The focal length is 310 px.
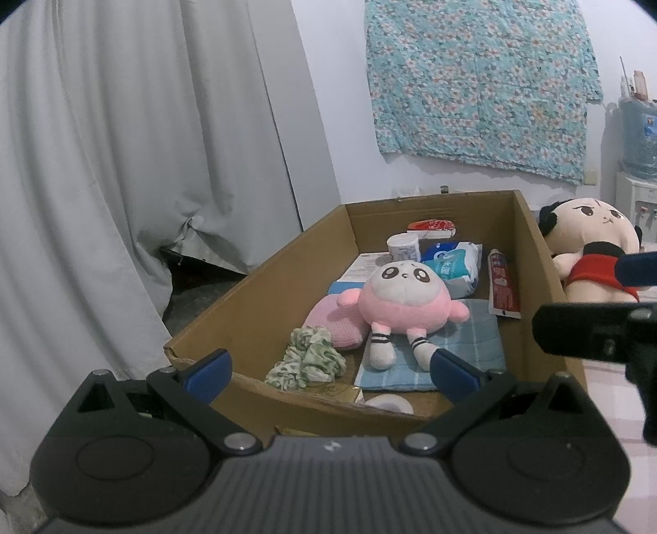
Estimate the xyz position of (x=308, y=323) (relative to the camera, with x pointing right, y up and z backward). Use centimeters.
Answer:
(-2.8, -5.7, -35.5)

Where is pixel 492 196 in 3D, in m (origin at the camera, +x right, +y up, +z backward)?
(0.238, 0.115, -0.398)

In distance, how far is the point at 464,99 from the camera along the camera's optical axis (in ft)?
4.245

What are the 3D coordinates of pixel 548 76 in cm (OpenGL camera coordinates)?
(106.4, 97.3, -96.7)

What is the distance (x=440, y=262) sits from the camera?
37.2 centimetres

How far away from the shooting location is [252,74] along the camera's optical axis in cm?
127.6

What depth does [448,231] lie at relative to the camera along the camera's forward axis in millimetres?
439

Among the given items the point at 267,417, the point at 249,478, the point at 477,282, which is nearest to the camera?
the point at 249,478

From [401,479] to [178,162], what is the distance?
1351mm

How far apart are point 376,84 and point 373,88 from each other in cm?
2.8

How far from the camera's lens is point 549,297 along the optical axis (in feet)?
0.575

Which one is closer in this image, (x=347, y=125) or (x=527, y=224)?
(x=527, y=224)

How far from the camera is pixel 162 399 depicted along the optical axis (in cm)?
6.9

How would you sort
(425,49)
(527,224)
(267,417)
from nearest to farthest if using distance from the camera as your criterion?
(267,417), (527,224), (425,49)

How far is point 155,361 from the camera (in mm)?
1033

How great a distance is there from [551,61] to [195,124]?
1731 millimetres

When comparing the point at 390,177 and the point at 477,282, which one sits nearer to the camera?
the point at 477,282

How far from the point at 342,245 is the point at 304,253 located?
10.7 centimetres

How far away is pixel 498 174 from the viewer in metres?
1.422

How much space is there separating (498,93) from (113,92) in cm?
173.0

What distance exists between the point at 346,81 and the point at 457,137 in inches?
26.34

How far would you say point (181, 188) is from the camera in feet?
3.811

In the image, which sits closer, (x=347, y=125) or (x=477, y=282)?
(x=477, y=282)
